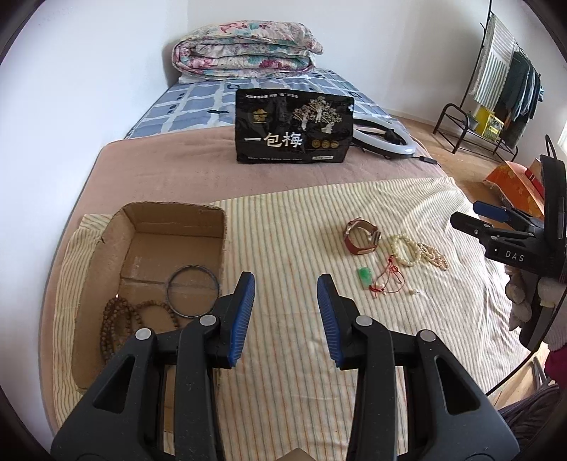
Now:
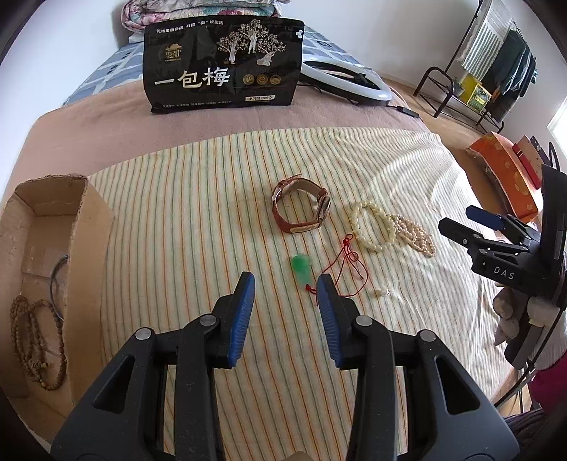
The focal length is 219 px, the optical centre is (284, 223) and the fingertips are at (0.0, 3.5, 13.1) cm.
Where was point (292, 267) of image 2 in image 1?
[359, 275]
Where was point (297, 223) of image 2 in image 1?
[361, 248]
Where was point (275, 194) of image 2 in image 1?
[347, 230]
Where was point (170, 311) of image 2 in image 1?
[286, 306]
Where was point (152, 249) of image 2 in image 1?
[267, 264]
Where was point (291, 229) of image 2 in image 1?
[358, 251]
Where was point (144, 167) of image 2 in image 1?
[247, 206]
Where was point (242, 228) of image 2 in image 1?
[327, 252]
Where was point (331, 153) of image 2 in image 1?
[376, 201]
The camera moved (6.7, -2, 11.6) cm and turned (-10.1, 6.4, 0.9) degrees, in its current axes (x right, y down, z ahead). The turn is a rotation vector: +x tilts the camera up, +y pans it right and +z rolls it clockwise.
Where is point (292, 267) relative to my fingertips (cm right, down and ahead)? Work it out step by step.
Match in image 1: (359, 275)
Lens distortion: too large to triangulate
Depth ≈ 19.2 cm
Right of the camera = (x - centre x) × depth / focal length = (292 - 284) × 19.2 / 219 = 0.7 cm
Down from the camera = (y - centre y) × depth / focal length = (267 - 223) × 19.2 / 219 = 3.9 cm
Offset = (right, down, depth) - fingertips = (0.7, 3.9, 19.2) - (0.0, 3.5, 13.1) = (0.7, 0.4, 6.1) cm
Would the fingertips close on that exact spot? no
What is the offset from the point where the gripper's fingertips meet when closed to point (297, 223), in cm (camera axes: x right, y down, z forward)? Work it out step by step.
Match in image 1: (361, 248)
Lens distortion: too large to triangulate
Depth ≈ 19.7 cm
Right of the camera = (x - centre x) × depth / focal length = (297 - 284) × 19.7 / 219 = 1.2 cm
Down from the camera = (y - centre y) × depth / focal length = (223 - 223) × 19.7 / 219 = 0.0 cm
Offset = (right, down, depth) - fingertips = (1.2, 0.0, 19.7) - (0.0, 3.5, 13.1) = (1.2, -3.5, 6.6) cm
Would the fingertips close on that exact spot? no
